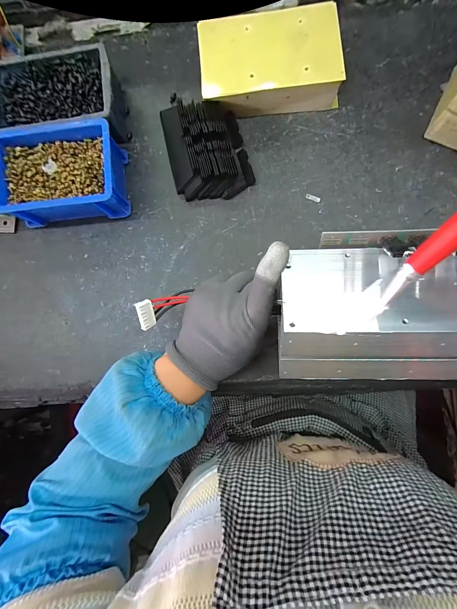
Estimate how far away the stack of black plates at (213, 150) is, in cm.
34.4
